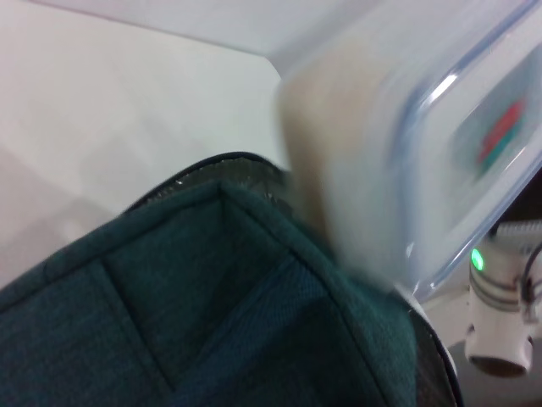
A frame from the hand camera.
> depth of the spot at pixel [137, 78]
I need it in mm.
508 millimeters
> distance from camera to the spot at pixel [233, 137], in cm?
61.3 centimeters
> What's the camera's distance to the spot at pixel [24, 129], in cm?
36.7 centimeters
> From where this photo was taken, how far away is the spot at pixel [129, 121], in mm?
467 millimeters
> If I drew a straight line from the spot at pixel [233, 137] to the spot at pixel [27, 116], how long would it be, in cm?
27.4 centimeters
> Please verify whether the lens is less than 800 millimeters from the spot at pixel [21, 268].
yep
